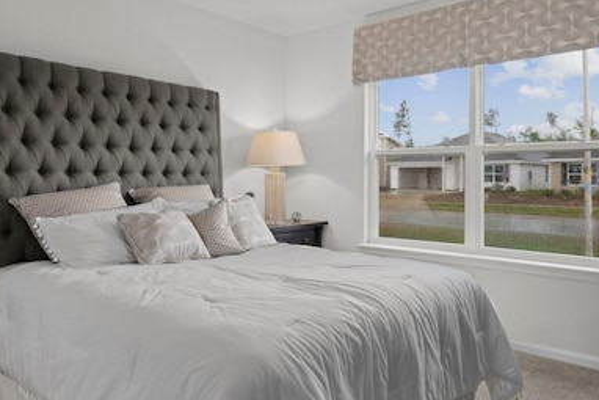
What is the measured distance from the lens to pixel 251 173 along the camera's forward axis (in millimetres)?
4172

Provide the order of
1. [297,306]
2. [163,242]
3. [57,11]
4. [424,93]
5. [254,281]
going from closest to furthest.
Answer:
1. [297,306]
2. [254,281]
3. [163,242]
4. [57,11]
5. [424,93]

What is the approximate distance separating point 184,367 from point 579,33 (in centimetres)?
272

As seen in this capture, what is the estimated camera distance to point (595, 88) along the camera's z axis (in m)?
2.85

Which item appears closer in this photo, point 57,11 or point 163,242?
point 163,242

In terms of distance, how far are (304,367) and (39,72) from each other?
235cm

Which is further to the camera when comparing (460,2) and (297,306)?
(460,2)

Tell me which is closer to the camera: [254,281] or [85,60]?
[254,281]

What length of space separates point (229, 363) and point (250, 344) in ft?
0.26

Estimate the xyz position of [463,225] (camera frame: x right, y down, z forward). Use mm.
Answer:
(1162, 176, 3466)

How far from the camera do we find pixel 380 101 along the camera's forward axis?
393 cm

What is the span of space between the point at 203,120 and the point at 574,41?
2.44 meters

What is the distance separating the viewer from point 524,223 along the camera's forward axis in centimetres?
321

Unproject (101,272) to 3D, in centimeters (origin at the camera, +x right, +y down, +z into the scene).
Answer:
(-84, 31, 223)

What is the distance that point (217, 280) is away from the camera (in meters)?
2.06

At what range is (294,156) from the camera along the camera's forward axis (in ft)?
12.7

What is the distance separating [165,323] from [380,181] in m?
2.68

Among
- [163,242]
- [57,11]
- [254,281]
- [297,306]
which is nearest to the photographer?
[297,306]

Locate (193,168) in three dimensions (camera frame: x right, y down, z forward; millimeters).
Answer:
(-723, -221, 3526)

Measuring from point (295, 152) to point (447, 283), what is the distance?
2106 mm

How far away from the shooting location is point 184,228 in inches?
103

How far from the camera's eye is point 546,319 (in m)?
3.00

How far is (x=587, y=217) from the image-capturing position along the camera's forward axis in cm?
294
